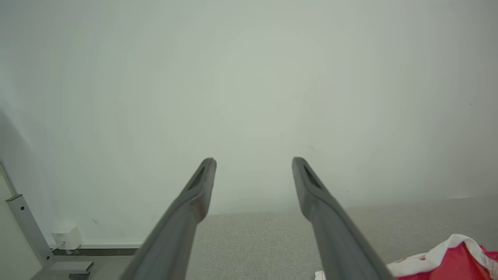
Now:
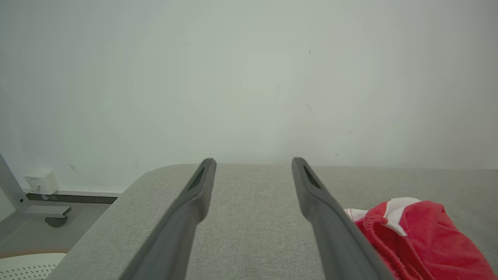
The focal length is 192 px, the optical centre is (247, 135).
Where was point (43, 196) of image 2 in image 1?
[67, 251]
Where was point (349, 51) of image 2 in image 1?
[345, 93]
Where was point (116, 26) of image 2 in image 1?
[136, 93]
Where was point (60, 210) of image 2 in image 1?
[83, 265]
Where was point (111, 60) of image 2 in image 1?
[131, 122]
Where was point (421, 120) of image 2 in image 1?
[429, 148]
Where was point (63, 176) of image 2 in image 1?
[86, 230]
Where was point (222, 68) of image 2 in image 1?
[230, 120]
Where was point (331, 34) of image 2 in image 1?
[326, 80]
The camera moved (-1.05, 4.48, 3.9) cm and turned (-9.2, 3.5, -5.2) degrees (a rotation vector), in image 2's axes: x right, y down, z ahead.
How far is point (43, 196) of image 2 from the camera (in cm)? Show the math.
In image 1: (67, 251)
Lens distortion: too large to triangulate
Estimated depth ≈ 74.0 cm
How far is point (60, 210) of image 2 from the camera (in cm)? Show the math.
In image 1: (83, 265)
Lens distortion: too large to triangulate
Estimated depth ≈ 65.5 cm
